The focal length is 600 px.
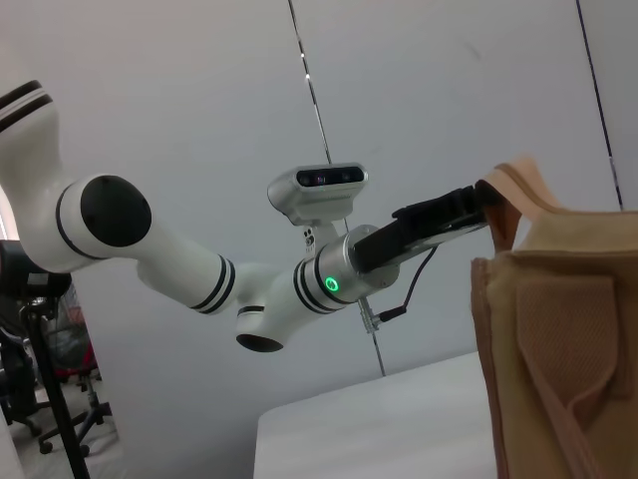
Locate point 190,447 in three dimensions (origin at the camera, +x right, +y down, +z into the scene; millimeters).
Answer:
(-190, 292, 860)

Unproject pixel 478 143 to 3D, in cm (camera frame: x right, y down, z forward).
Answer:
(21.6, -13.8, 85.2)

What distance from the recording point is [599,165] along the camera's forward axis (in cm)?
86.6

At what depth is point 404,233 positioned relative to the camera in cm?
43.8

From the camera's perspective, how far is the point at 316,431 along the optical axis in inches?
28.54

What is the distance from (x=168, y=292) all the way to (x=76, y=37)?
1.489ft

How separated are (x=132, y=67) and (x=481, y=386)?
0.61m

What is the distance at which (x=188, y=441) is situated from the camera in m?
0.86

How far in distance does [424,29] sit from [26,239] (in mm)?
586

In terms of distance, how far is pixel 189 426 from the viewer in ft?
2.81

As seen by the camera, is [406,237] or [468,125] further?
[468,125]

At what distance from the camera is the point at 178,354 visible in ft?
2.79

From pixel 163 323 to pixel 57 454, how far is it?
2.59 meters

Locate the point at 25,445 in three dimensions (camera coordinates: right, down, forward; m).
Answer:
(-1.599, 1.090, 3.246)

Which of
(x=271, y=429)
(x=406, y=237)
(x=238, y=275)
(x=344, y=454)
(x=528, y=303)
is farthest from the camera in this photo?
(x=271, y=429)

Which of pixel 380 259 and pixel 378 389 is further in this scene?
pixel 378 389

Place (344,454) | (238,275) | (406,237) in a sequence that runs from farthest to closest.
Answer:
(344,454) → (238,275) → (406,237)

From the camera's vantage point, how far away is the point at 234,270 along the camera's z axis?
568 millimetres

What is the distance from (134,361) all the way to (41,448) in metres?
2.71

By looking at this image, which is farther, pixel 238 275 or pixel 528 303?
pixel 238 275

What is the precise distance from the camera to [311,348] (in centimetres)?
86.2

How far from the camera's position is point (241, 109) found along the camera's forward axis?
828mm

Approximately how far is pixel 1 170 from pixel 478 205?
1.171 feet
